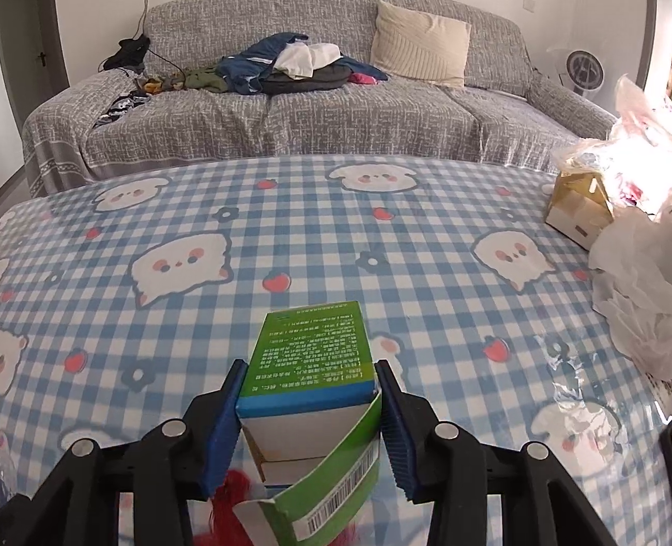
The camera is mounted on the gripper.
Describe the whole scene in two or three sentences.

A black two-fingered gripper holds a green and white box with an open flap above a table covered in a blue and white checked cloth with cartoon animals and strawberries. Behind the table is a grey patterned sofa with a pile of clothes and a cream cushion on it. Plastic bags and a small cardboard box sit at the right edge of the table, and a fan stands in the background.

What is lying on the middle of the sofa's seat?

A pile of clothes

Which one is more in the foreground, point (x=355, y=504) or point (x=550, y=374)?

Point (x=355, y=504)

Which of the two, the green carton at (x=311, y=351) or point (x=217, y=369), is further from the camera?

Point (x=217, y=369)

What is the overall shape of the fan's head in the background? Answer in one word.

Round

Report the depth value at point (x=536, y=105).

~122.3 cm

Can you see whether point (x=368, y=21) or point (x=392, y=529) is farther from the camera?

Point (x=368, y=21)

